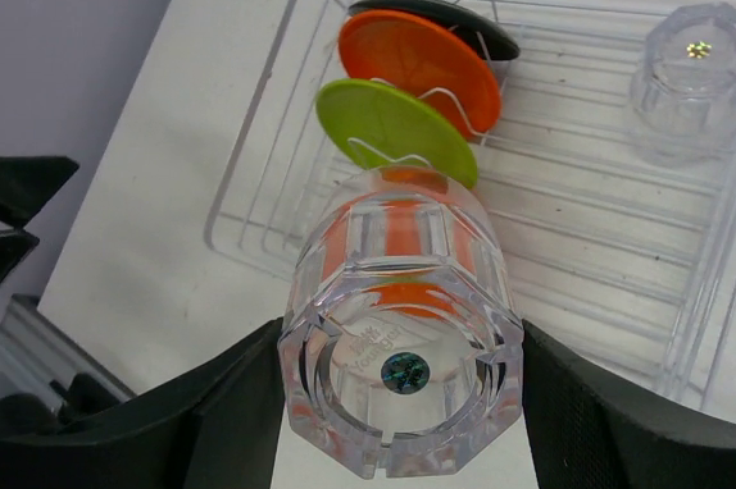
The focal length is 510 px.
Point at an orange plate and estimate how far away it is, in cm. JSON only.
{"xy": [401, 49], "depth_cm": 40.6}
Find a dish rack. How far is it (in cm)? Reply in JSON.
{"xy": [627, 247], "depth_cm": 41.1}
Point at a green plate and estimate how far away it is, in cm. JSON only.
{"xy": [373, 113], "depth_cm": 40.3}
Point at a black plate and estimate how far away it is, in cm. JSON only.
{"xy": [448, 14], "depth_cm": 36.6}
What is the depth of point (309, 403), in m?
0.129
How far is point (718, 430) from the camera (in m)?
0.068
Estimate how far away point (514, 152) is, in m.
0.462
